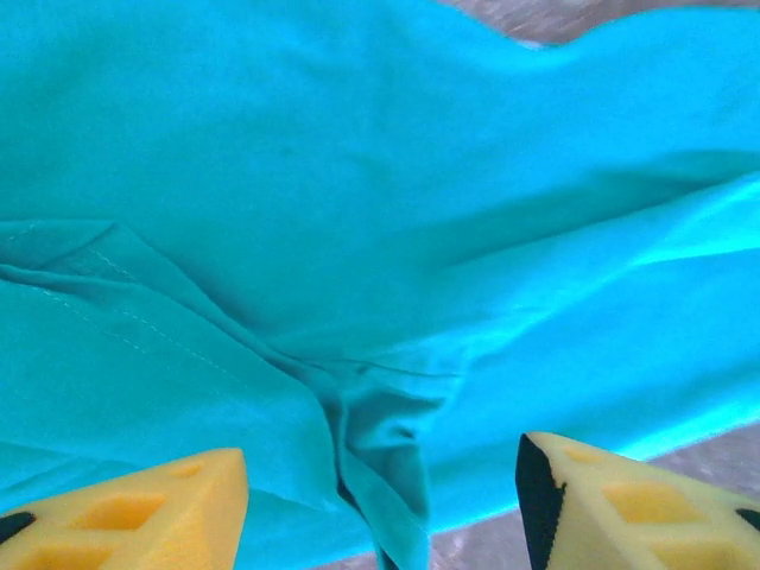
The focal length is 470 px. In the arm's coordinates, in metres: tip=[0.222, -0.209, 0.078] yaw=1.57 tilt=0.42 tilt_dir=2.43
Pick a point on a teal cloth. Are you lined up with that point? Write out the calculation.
Teal cloth: at (380, 439)
Where the gripper would land: (331, 372)
Error right in the image ≈ 0.015 m
Error up in the image ≈ -0.025 m
Image right, in the arm's axes = (cos(yaw), sin(yaw)) = (cos(1.57), sin(1.57)) = (0.001, 1.000)
Image up, in the arm's axes = (-sin(yaw), cos(yaw)) = (-1.000, 0.001)
Move = error right * image right + error up * image up = 0.015 * (0.001, 1.000) + (-0.025) * (-1.000, 0.001) = (0.025, 0.015) m
Target = tip + move = (0.222, -0.209) + (0.025, 0.015) = (0.247, -0.194) m
Distance to move = sqrt(0.025^2 + 0.015^2) = 0.029 m
Lined up (within 0.02 m)? 0.029 >= 0.02, so no
